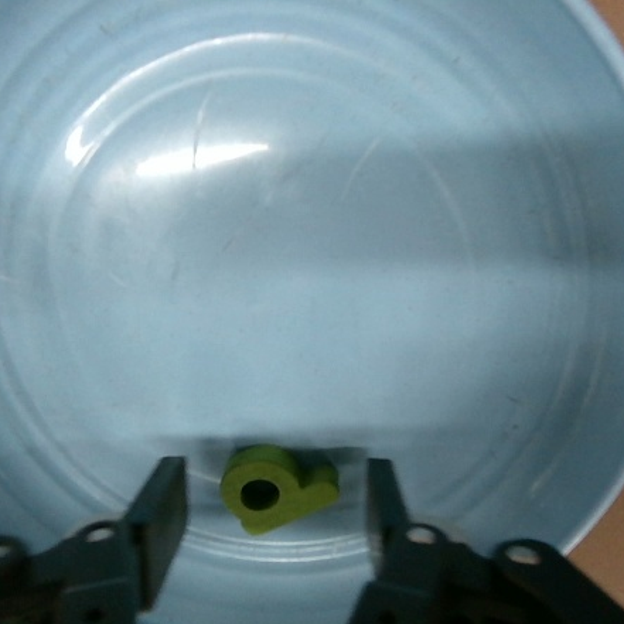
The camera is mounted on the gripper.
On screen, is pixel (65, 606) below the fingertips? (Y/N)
Y.
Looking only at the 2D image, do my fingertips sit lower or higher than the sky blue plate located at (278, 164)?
In the 2D image, the fingertips appear lower than the sky blue plate located at (278, 164).
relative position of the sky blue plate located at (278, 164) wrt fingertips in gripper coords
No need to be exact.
0 centimetres to the right, 10 centimetres up and 1 centimetre back, relative to the hand.
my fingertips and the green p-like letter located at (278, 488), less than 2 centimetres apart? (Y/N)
Y
